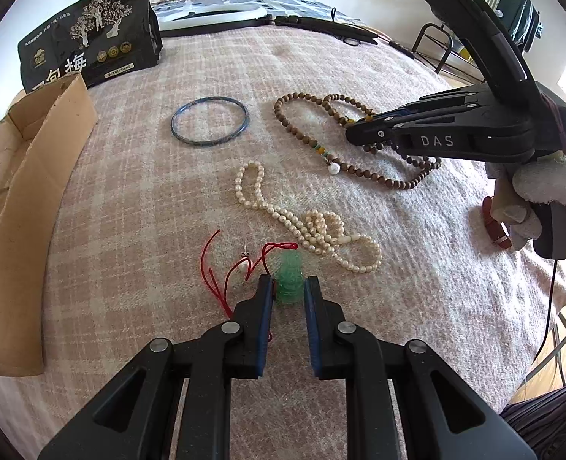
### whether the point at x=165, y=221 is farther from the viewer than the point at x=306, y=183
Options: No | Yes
No

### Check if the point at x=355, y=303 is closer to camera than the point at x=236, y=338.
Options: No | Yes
No

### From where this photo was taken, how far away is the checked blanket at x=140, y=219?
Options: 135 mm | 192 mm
135 mm

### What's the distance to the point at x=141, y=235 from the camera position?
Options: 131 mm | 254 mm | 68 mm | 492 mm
131 mm

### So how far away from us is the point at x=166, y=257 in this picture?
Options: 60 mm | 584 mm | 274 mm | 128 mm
128 mm

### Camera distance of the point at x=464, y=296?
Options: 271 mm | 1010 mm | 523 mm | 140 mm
140 mm

